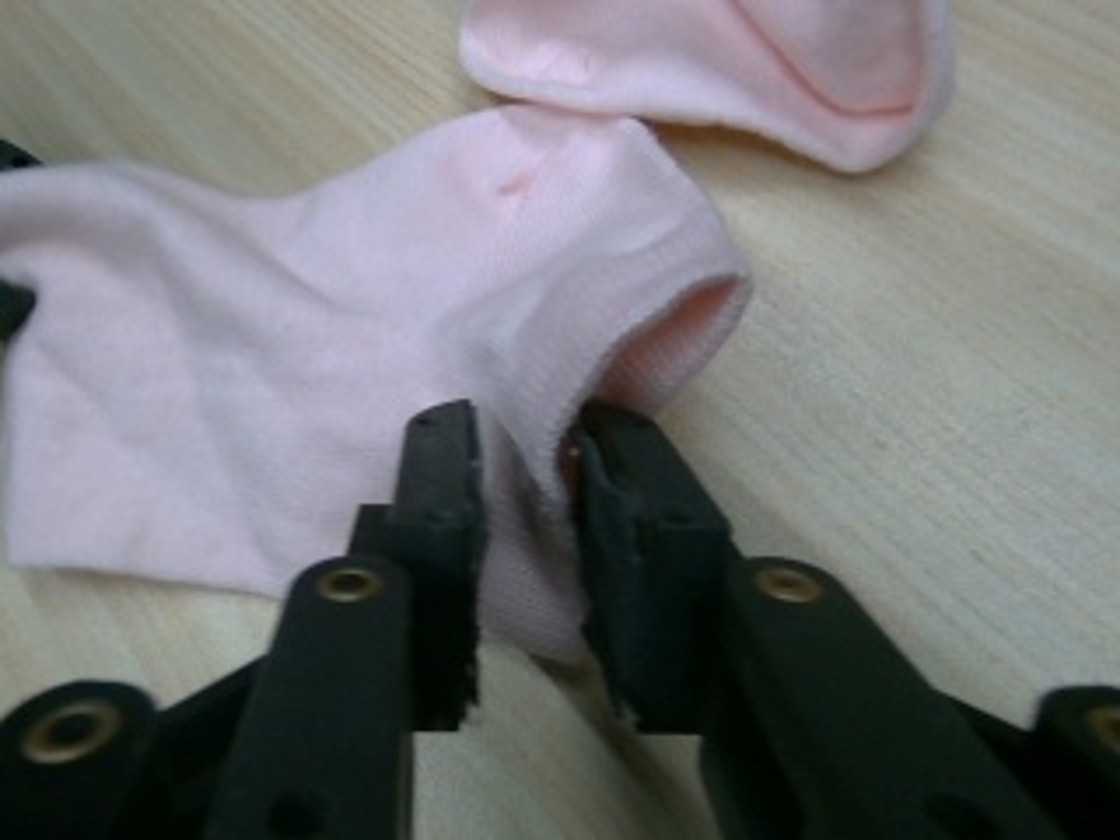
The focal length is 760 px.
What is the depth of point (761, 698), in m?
0.058
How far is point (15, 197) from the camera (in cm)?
11.2
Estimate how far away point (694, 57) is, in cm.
12.9
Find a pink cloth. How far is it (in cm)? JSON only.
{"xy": [824, 75], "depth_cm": 12.2}
